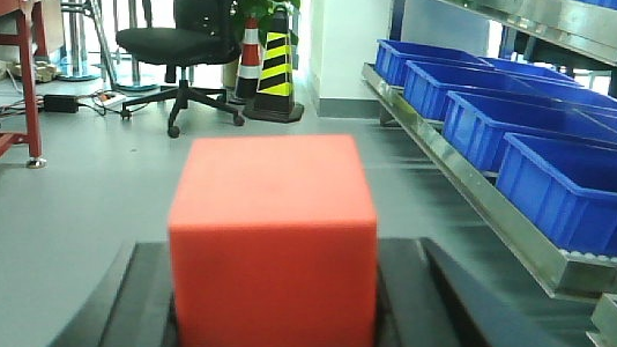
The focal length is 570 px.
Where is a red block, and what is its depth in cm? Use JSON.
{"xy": [272, 224], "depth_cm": 8.5}
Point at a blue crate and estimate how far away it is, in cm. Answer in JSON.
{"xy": [577, 190], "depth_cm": 126.7}
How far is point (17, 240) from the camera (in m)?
2.006
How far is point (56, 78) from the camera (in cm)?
394.1
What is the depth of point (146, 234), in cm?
204.7
